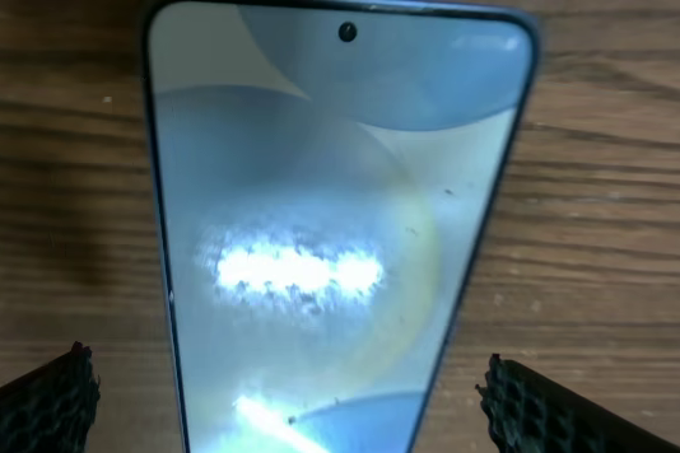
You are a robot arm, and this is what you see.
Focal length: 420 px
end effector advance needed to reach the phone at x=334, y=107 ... 2 centimetres
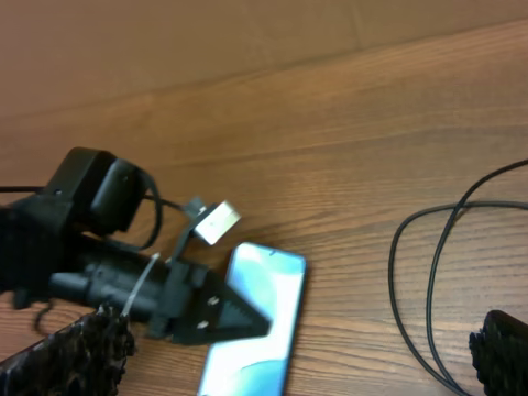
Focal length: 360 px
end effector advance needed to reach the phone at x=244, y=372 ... 15 centimetres
